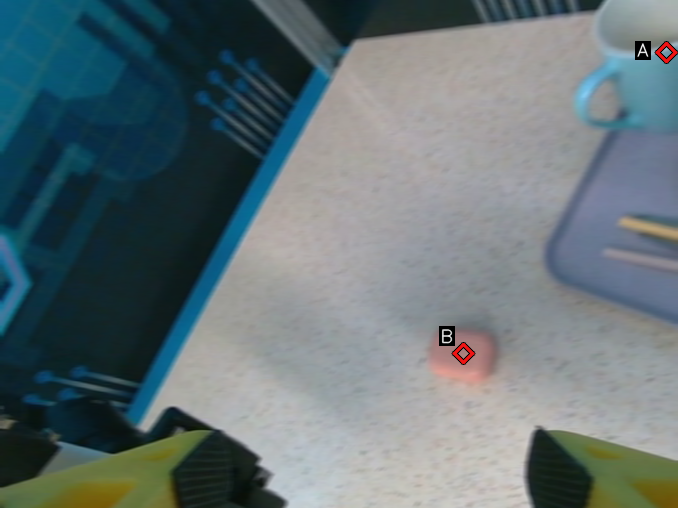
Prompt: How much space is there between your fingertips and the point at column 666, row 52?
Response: 332 millimetres

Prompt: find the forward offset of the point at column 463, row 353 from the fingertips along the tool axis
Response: 255 millimetres

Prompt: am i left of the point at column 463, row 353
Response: yes

